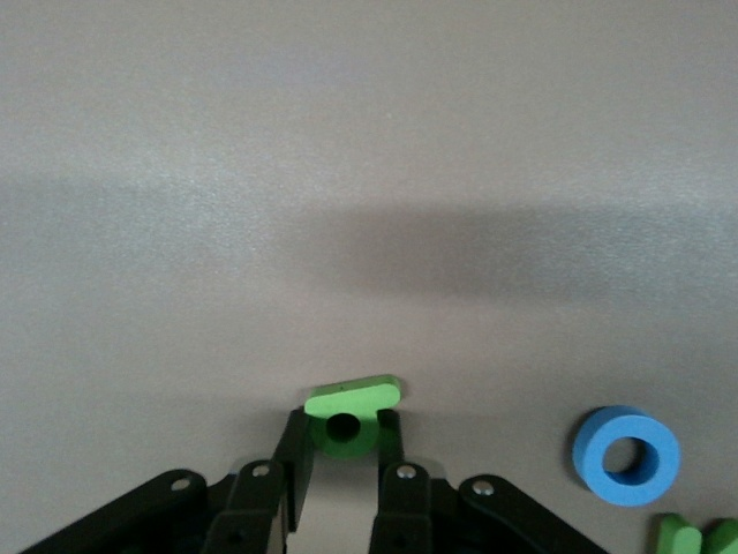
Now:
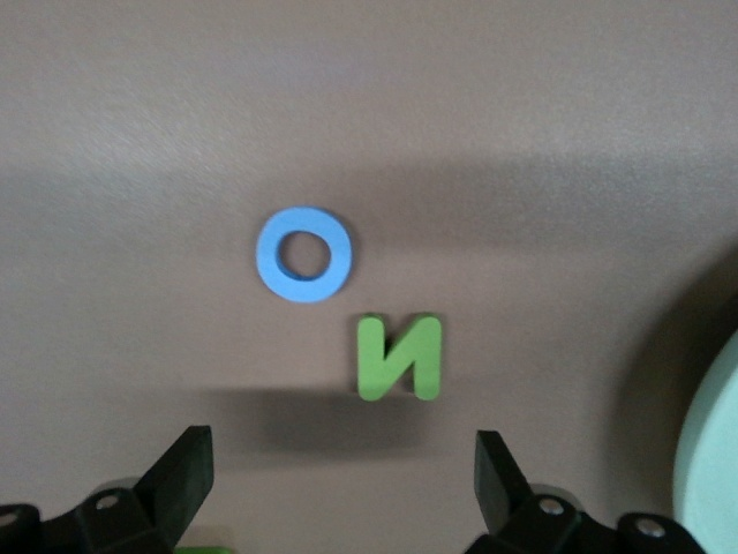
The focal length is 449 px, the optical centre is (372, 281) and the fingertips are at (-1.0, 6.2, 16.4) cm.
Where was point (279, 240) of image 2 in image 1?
[609, 444]
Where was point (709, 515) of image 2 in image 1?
out of view
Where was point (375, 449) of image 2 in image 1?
out of view
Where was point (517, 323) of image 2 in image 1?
out of view
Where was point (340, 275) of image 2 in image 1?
[666, 481]
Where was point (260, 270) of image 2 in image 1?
[584, 470]
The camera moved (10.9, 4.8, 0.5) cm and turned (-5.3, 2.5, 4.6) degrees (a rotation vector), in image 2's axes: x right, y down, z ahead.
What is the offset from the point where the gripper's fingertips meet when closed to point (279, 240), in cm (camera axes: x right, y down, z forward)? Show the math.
Match in image 1: (609, 444)
Lens distortion: small
Without the rotation = (609, 444) rotated by (5.3, -2.5, -4.6) degrees = (589, 378)
Disparity in x = 589 − 279 = 310 px
Pixels from centre = 589 − 372 = 217 px
Depth = (focal length × move right − pixels from centre × move ahead) ÷ disparity = (449 × 10.9 − 217 × 0.5) ÷ 310 = (4894.1 − 108.5) ÷ 310 = 4785.6 ÷ 310 = 15.4 cm
Right of the camera = (x − centre x) × depth ÷ focal length = (279 − 372) × 15.4 ÷ 449 = -3.2 cm
Down from the camera = (y − centre y) × depth ÷ focal length = (240 − 281) × 15.4 ÷ 449 = -1.4 cm
From the fingertips = (right, down, depth) − fingertips = (-3.2, -1.4, 15.4) − (-1.0, 6.2, 16.4) = (-2.2, -7.6, -1.0) cm
If I closed now, would that point be between the fingertips? no
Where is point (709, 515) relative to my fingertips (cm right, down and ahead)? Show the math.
Match in image 1: out of view, so can't triangulate
Depth ≈ 17.0 cm
Right of the camera = (x − centre x) × depth ÷ focal length = (709 − 372) × 17.0 ÷ 449 = 12.8 cm
Down from the camera = (y − centre y) × depth ÷ focal length = (515 − 281) × 17.0 ÷ 449 = 8.9 cm
From the fingertips = (right, down, depth) − fingertips = (12.8, 8.9, 17.0) − (-1.0, 6.2, 16.4) = (13.8, 2.7, 0.6) cm
If I closed now, would that point be between the fingertips? no
